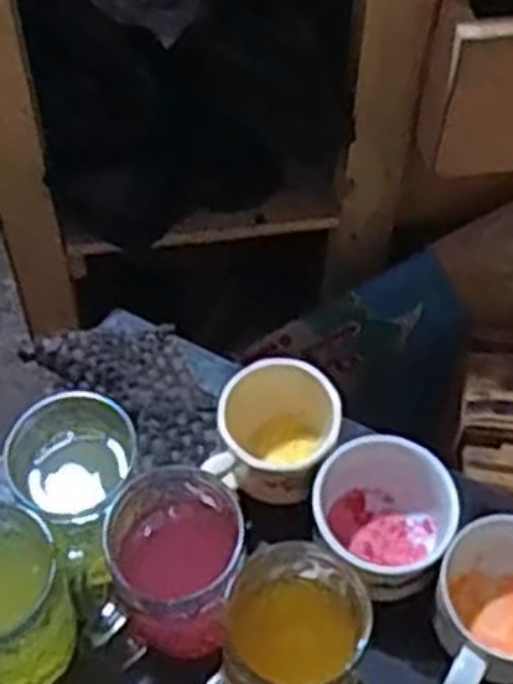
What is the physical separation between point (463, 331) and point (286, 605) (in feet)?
1.092

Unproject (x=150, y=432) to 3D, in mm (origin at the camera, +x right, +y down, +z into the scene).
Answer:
(-73, 61, 683)

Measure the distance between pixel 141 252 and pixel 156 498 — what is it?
0.320 m

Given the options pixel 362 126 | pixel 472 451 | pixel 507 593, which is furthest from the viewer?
pixel 472 451

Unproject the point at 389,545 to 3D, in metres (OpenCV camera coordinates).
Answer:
(0.084, 0.128, 0.642)

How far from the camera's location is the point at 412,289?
0.848m

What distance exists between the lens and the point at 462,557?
64.6 cm

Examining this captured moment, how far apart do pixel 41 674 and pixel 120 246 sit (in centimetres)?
36.5

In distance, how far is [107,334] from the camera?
71.4 centimetres

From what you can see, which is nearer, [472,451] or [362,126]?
[362,126]

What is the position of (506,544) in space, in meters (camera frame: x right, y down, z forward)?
(0.158, 0.127, 0.642)

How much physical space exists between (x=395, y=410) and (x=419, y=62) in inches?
12.52

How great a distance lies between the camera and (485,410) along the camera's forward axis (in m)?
0.833

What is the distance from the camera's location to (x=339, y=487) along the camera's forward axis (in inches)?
26.25

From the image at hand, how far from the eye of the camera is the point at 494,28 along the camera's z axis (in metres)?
0.633

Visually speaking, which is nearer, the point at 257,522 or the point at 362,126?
the point at 257,522

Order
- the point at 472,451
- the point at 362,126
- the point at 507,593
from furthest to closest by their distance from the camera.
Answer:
the point at 472,451
the point at 362,126
the point at 507,593

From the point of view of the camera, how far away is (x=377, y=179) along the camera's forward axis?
80.6cm

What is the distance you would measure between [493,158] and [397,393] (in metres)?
0.238

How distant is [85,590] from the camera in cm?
56.4

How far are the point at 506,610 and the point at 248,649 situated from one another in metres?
0.159

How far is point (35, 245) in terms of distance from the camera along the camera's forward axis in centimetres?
80.3
